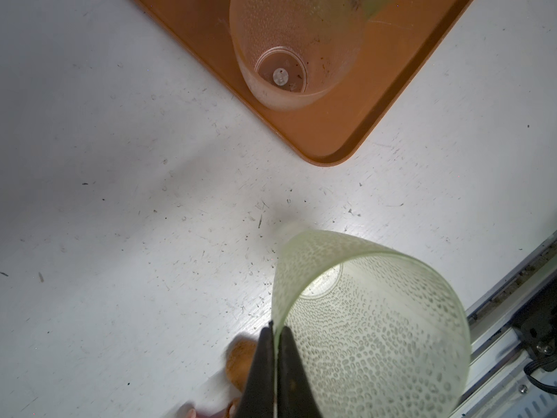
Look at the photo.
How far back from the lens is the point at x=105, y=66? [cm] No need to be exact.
19 centimeters
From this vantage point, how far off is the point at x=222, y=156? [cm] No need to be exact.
21 centimeters
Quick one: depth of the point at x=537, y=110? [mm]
243 millimeters
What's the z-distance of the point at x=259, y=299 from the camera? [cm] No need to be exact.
22 centimeters
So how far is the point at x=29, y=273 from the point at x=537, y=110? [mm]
499 millimeters
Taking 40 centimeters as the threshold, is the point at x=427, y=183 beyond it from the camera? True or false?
false
